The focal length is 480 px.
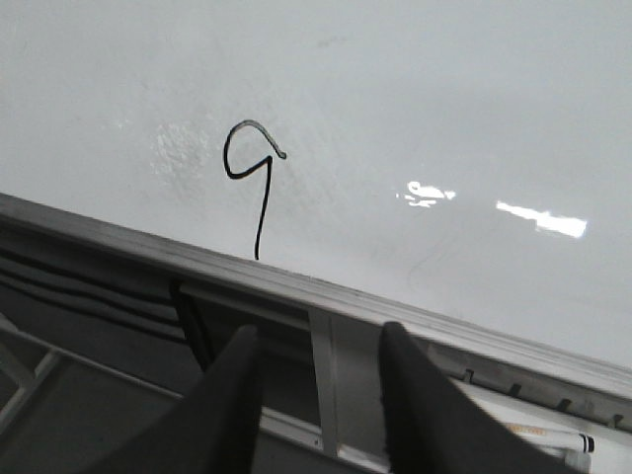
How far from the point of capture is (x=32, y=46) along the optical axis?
399 mm

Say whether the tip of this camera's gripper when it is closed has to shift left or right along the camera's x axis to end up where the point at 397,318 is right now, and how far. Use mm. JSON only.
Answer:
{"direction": "right", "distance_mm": 53}

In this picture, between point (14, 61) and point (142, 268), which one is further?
point (142, 268)

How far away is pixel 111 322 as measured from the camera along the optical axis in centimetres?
62.3

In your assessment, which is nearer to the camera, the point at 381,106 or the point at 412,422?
the point at 412,422

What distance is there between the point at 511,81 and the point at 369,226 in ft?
0.413

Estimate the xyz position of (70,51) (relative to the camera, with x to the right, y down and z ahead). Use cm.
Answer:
(-19.9, -13.9, 38.9)

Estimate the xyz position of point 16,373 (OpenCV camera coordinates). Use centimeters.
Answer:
(-69.3, 33.6, 111.3)

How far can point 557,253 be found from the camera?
0.300 metres

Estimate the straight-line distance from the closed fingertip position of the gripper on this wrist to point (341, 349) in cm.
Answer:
36.8

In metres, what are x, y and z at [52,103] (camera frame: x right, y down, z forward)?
(-0.220, -0.102, 0.402)

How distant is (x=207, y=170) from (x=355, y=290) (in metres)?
0.144

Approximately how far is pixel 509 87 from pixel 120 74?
0.932 ft

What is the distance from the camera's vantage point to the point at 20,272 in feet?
1.984

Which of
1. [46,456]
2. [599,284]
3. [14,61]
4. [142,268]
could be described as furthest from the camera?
[46,456]

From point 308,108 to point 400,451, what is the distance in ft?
0.922

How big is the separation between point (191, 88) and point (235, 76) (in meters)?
0.038

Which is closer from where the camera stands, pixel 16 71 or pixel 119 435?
pixel 16 71

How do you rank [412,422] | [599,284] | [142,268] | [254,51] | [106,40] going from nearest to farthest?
[412,422] < [599,284] < [254,51] < [106,40] < [142,268]

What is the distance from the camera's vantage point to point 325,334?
459 millimetres

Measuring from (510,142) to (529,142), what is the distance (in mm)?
11

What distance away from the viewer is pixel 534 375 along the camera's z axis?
0.318m

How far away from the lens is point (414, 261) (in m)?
0.329

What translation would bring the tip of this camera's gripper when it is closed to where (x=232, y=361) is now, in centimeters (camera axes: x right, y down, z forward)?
(-1.8, -0.6, -2.4)

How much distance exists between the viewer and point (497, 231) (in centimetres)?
30.9

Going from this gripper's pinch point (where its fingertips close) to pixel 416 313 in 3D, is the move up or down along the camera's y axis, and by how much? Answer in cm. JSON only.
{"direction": "down", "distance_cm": 2.8}

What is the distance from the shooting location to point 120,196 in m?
0.397
